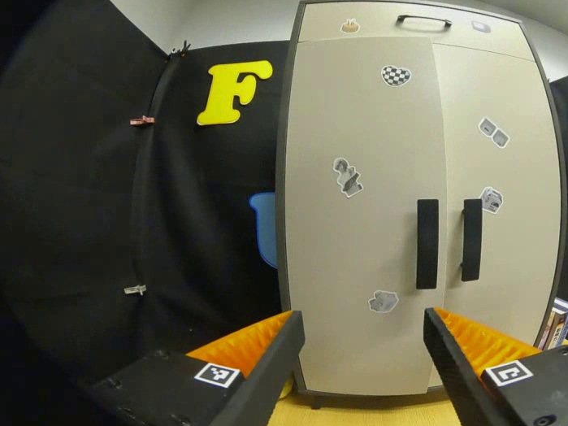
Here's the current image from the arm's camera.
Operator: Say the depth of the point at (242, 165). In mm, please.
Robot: 939 mm
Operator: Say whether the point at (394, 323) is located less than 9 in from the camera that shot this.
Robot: No
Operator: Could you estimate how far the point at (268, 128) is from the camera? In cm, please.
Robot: 92.2 cm
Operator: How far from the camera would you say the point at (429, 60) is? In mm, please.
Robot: 288 mm
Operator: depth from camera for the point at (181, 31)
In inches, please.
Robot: 38.7 in
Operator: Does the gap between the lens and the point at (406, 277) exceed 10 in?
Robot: Yes
